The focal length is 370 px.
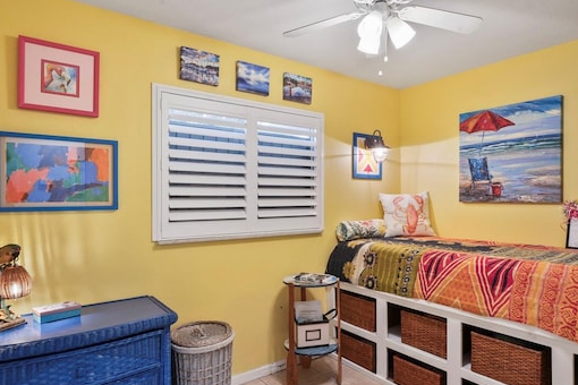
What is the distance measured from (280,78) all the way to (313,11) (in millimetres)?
776

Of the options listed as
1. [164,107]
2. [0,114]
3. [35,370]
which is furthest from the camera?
[164,107]

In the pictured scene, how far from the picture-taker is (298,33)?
2.06 metres

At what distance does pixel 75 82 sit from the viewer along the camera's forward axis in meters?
2.16

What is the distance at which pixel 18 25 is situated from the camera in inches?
80.1

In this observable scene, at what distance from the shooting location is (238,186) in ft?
8.94

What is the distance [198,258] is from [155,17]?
1.59m

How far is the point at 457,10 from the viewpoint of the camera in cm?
216

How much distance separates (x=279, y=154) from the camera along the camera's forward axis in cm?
292

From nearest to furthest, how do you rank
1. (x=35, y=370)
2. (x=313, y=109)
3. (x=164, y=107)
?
(x=35, y=370) → (x=164, y=107) → (x=313, y=109)

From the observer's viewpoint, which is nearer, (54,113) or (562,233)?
(54,113)

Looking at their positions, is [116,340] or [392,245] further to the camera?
[392,245]

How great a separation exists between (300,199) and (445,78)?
1.80m

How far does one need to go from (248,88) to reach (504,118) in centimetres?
207

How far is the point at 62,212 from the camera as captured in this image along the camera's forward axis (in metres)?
2.13

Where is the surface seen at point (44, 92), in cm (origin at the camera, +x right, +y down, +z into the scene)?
(-133, -55, 208)

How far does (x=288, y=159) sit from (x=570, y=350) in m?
2.14

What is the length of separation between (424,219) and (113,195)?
261cm

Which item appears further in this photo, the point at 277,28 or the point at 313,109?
the point at 313,109

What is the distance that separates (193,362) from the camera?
211 cm

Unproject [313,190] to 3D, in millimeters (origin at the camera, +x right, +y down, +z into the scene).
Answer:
(213, -14, 3105)

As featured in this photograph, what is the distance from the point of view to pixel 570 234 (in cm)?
250

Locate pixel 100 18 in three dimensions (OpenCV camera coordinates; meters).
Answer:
(-1.12, -1.04, 2.25)
